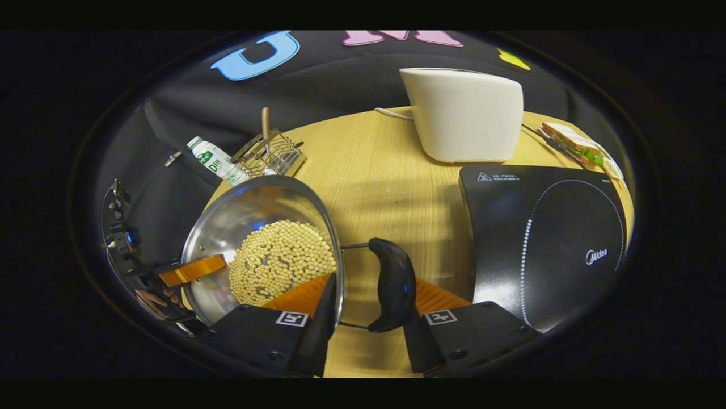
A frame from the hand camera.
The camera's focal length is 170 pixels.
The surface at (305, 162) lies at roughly 13.2 inches from the camera.
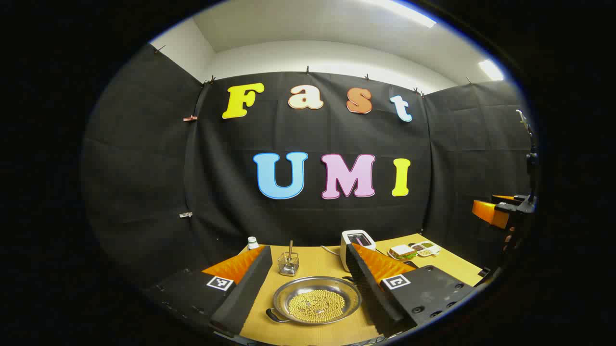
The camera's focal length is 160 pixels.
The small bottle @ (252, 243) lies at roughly 23.2 inches from the camera.
